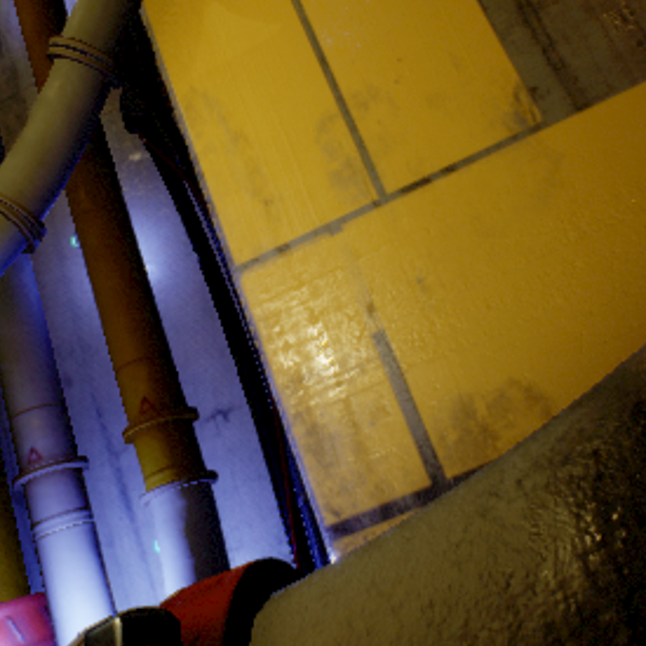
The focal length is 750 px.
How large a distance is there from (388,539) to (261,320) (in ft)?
4.63

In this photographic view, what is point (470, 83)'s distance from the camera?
9.43 feet

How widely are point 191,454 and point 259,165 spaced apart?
1.21 metres

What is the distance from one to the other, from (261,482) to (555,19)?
223cm

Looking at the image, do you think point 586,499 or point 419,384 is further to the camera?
point 419,384

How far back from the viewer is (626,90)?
107 inches

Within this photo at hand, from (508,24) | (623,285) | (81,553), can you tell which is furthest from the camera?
(81,553)

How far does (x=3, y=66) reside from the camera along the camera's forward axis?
4.14m

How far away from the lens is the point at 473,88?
9.41 feet

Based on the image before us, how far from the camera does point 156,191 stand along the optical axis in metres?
3.71

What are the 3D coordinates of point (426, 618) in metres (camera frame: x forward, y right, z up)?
(1.43, 0.19, -0.53)

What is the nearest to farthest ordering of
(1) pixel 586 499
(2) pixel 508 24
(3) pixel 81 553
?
1. (1) pixel 586 499
2. (2) pixel 508 24
3. (3) pixel 81 553

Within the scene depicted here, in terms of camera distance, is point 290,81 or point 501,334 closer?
point 501,334

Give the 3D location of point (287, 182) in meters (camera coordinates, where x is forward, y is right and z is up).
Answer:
(3.02, -0.15, 0.58)

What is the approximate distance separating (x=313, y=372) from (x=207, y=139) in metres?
1.12

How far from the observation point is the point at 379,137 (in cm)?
294

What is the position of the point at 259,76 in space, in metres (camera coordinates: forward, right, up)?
(3.14, -0.27, 1.07)

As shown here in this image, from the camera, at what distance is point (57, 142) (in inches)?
115

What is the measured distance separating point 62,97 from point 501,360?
1991mm

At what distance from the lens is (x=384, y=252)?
9.37 ft

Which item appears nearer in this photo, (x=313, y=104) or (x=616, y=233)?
(x=616, y=233)

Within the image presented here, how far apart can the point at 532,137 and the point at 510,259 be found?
0.47 m

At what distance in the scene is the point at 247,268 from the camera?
9.84ft
